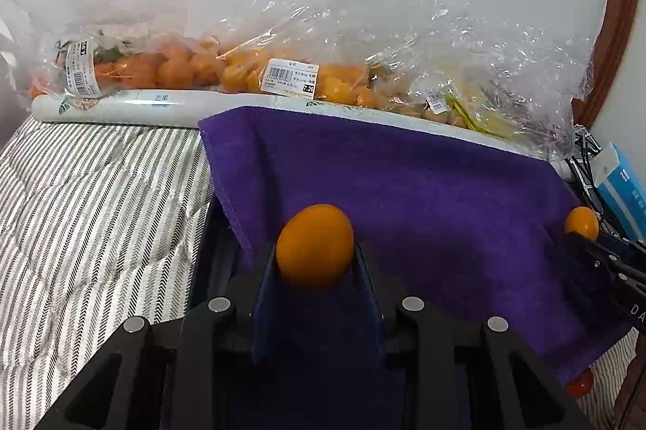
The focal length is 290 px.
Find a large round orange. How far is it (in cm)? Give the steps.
Location: (315, 243)
Endpoints: (276, 246), (353, 246)
Apparent span = 353 - 276 = 77 px
Physical span ≈ 3.0 cm
Distance = focal length · physical span / apparent span = 290 · 3.0 / 77 = 11.3 cm
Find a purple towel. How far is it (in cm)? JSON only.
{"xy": [466, 220], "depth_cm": 20.3}
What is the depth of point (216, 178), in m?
0.15
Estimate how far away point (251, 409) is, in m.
0.09
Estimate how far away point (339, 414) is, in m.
0.10
